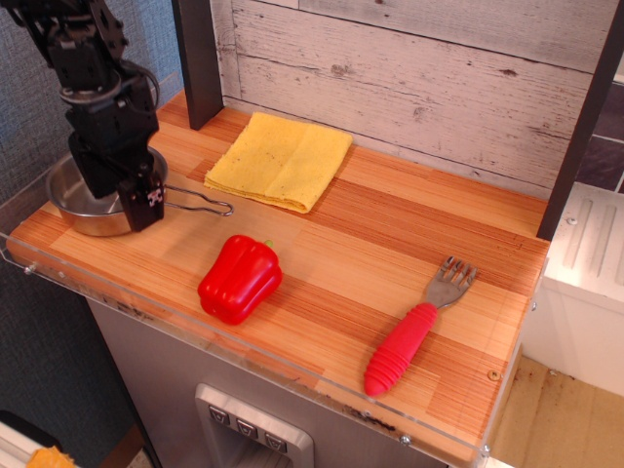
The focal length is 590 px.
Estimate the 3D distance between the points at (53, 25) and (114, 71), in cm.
4.5
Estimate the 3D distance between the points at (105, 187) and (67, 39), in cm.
14.3
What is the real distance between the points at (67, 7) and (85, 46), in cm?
3.8
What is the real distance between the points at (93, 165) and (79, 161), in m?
0.012
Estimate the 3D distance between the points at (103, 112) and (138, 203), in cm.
6.6
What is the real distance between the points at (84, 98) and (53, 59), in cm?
2.8
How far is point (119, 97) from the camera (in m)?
0.392
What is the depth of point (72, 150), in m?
0.442
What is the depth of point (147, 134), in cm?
42.1
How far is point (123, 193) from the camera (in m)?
0.409
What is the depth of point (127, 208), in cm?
42.1
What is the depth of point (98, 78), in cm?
37.2
